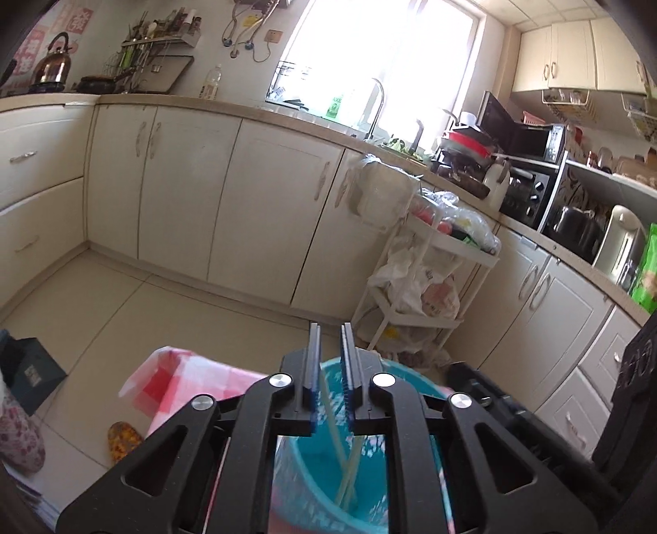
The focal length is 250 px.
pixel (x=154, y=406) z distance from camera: 0.279 metres
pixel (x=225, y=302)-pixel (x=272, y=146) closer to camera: pixel (x=272, y=146)
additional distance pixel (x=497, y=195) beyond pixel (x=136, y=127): 0.323 metres
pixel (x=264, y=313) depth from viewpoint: 1.063 metres
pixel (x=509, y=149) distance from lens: 1.102 metres
